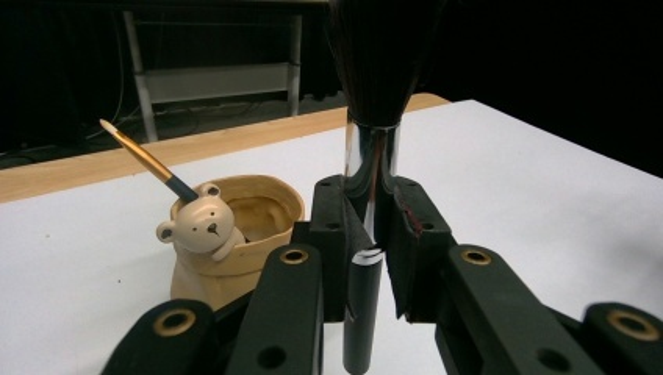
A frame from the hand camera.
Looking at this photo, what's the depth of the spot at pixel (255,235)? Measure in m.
0.25 m
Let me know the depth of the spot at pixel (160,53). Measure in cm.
145 cm
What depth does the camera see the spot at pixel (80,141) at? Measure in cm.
137 cm
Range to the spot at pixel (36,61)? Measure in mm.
1189 mm
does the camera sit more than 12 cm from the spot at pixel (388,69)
nope
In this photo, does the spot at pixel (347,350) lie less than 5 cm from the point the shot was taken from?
nope
